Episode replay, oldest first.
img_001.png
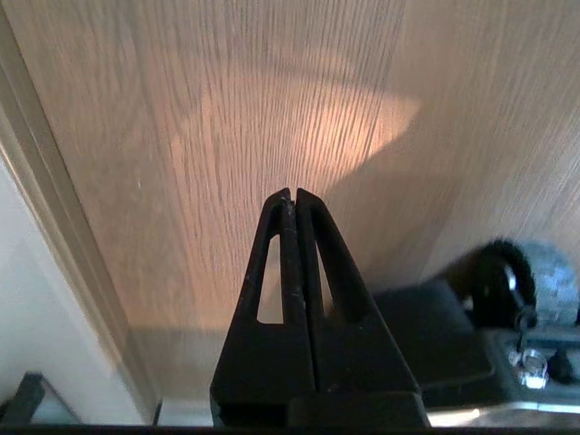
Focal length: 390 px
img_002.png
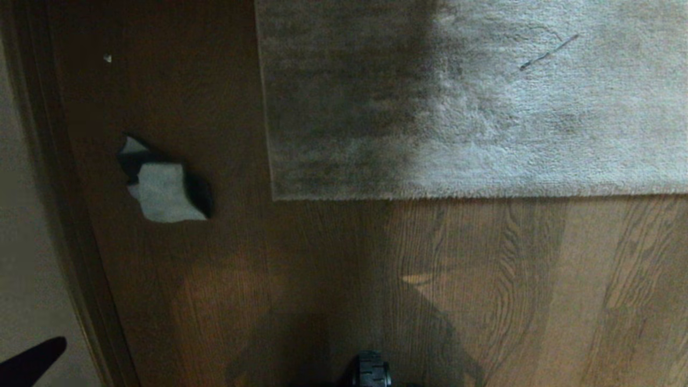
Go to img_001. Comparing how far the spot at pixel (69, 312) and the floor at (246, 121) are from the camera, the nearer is the floor at (246, 121).
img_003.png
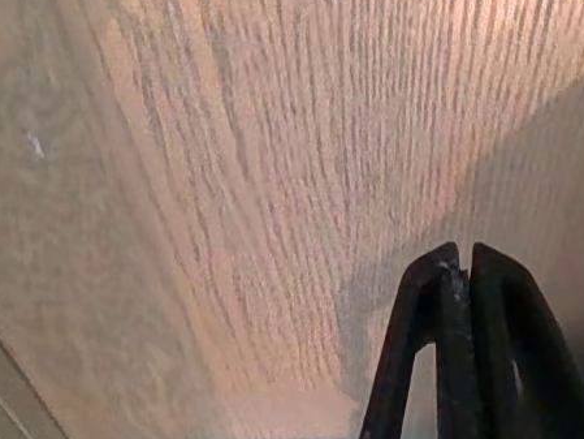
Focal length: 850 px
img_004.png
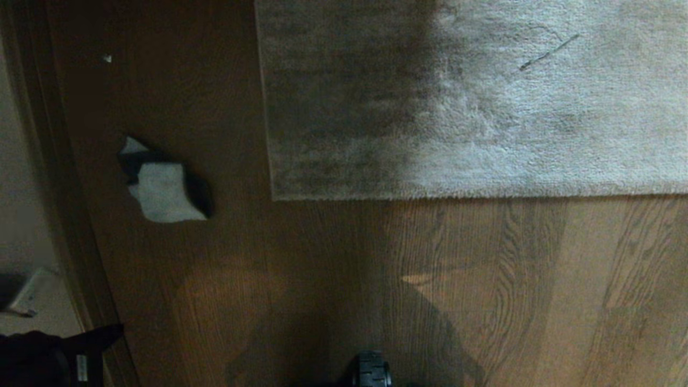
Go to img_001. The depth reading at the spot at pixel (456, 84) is 17 inches.
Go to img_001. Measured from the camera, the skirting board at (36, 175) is 16 inches away.
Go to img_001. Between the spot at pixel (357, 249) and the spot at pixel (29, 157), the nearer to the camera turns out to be the spot at pixel (29, 157).
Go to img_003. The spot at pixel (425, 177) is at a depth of 18 inches.
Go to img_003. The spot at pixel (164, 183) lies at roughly 19 inches from the camera.
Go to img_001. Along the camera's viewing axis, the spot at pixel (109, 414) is 27 inches out.
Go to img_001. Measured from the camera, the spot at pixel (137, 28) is 14 inches away.
